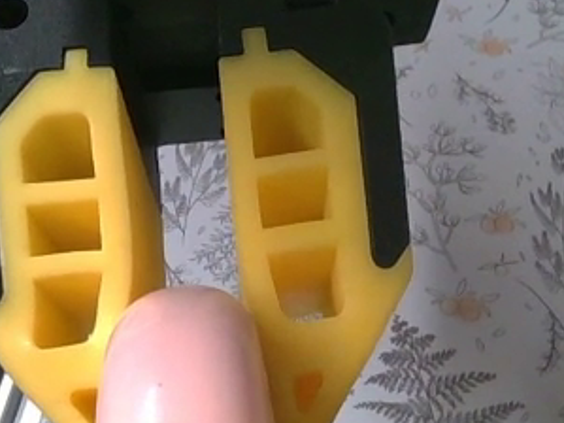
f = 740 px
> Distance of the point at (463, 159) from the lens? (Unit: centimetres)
43.3 centimetres.
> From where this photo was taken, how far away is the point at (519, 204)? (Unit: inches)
16.3 inches.
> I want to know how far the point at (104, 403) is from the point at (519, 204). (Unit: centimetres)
36.2 centimetres.
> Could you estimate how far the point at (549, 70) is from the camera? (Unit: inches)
18.8 inches.
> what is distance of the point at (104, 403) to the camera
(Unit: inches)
3.4 inches.
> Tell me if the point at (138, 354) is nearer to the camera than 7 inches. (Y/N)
Y.
